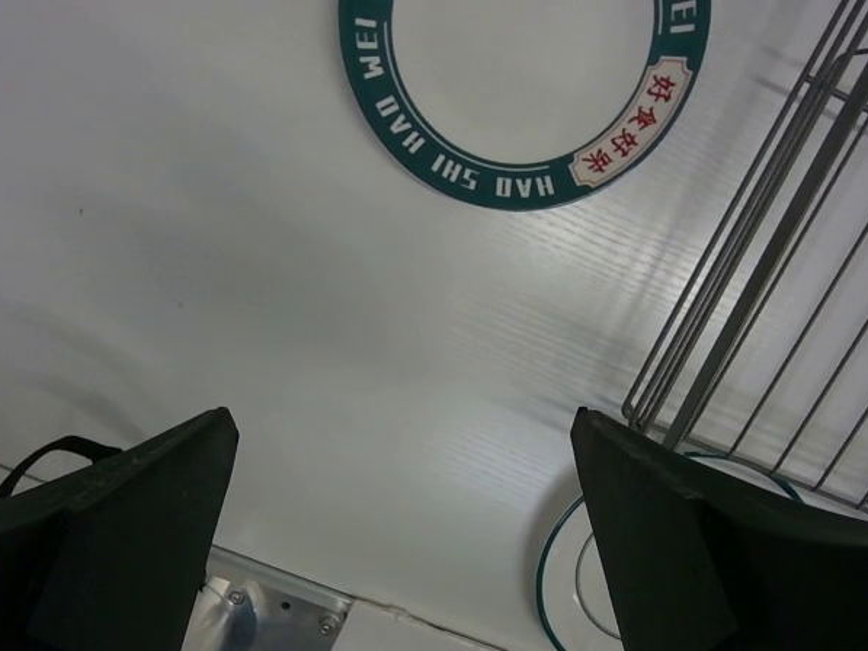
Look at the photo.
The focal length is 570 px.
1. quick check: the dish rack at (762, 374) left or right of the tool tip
Right.
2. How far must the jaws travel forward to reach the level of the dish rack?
Roughly 12.2 centimetres.
